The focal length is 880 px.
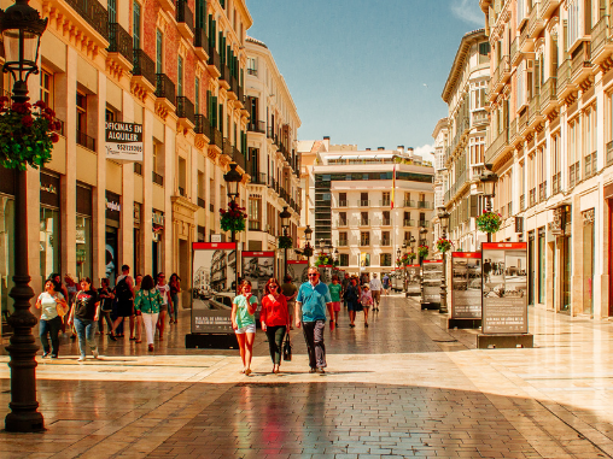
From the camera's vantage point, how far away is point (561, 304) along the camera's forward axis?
36.4m

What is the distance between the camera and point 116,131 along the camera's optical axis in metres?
26.3

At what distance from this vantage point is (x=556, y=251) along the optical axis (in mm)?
37334

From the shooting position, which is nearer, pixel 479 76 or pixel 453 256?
pixel 453 256

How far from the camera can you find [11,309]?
2051 centimetres

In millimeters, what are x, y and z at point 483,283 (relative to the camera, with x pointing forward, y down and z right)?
(18330, 1152, 3748)

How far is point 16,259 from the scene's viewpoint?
9.32 meters

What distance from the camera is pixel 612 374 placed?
13736 millimetres

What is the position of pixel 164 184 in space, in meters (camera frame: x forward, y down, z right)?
(36.97, -1.86, -5.86)

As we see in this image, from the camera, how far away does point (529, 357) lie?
54.9ft

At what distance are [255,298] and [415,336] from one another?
934 cm

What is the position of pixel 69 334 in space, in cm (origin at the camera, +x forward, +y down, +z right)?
(2321, 272, -611)

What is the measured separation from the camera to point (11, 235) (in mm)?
21403

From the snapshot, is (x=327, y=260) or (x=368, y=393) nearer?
(x=368, y=393)

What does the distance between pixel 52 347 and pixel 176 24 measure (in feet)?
80.2

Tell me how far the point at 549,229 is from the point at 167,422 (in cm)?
3110

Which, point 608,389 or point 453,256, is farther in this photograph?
point 453,256

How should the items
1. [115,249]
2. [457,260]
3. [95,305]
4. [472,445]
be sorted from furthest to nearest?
[115,249], [457,260], [95,305], [472,445]

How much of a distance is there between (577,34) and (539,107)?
7851 mm

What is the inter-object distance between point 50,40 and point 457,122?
54932mm

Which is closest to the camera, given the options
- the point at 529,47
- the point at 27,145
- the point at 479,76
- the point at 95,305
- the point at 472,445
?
the point at 472,445

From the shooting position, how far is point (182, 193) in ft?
134

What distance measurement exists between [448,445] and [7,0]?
55.7ft
